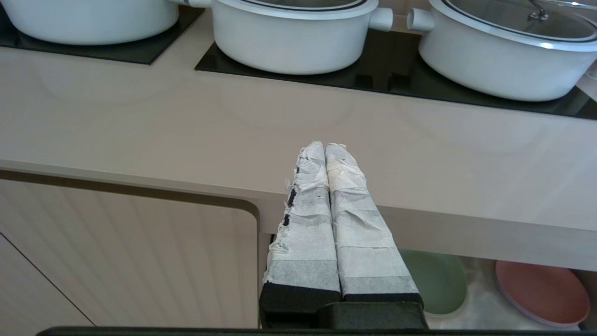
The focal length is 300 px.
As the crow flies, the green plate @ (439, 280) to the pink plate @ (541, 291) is 24 centimeters.
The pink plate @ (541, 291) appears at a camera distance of 70 centimeters.
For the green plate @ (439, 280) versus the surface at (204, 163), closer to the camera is the surface at (204, 163).
